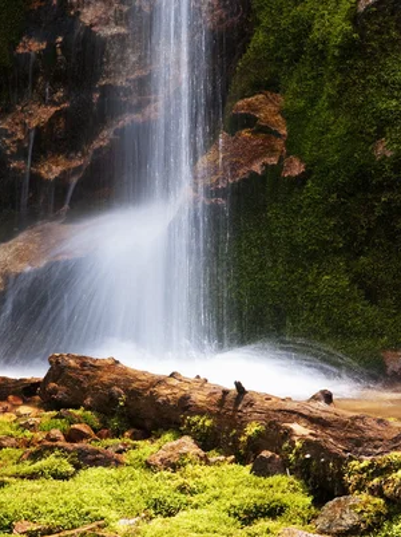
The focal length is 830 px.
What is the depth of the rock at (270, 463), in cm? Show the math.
Endpoints: (251, 466), (285, 466)
Actual size: about 29.0 cm
Size in pixels = 285 - 251 = 34 px
Distance = focal length * actual size / size in pixels = 830 * 29.0 / 34 = 707.9 cm
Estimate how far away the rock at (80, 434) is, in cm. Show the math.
Endpoints: (65, 437), (95, 433)
Actual size: about 32.4 cm
Size in pixels = sqrt((95 - 65)^2 + (437 - 433)^2) = 30 px
Distance = focal length * actual size / size in pixels = 830 * 32.4 / 30 = 896.4 cm
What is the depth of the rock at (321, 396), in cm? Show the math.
Endpoints: (309, 397), (333, 402)
Actual size: about 27.0 cm
Size in pixels = sqrt((333 - 309)^2 + (402 - 397)^2) = 25 px
Distance = focal length * actual size / size in pixels = 830 * 27.0 / 25 = 896.4 cm
